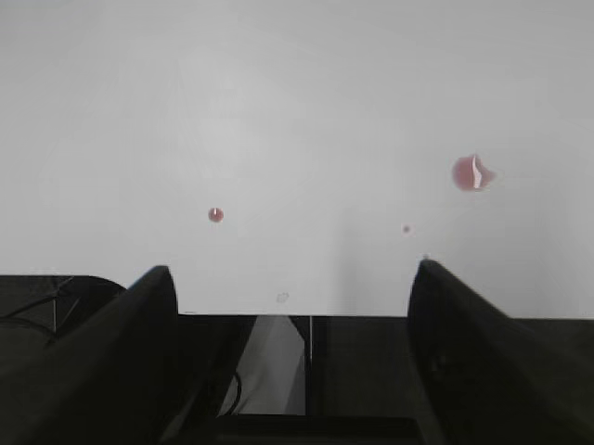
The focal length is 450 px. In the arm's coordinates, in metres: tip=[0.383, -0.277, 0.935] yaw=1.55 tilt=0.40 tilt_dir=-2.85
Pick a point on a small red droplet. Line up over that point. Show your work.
Small red droplet: pixel (215, 213)
Spot straight below the gripper: (322, 238)
Error right in the image ≈ -0.063 m
Error up in the image ≈ 0.015 m
Image right, in the arm's axes = (cos(yaw), sin(yaw)) = (cos(1.55), sin(1.55)) = (0.021, 1.000)
Image up, in the arm's axes = (-sin(yaw), cos(yaw)) = (-1.000, 0.021)
Move = error right × image right + error up × image up = -0.063 × (0.021, 1.000) + 0.015 × (-1.000, 0.021) = (-0.016, -0.063) m
New position = tip + move = (0.383, -0.277) + (-0.016, -0.063) = (0.367, -0.340) m
Length of the move = √((-0.016)² + (-0.063)²) = 0.065 m
Lined up before moving (within 0.02 m)? 0.065 ≥ 0.02, so no
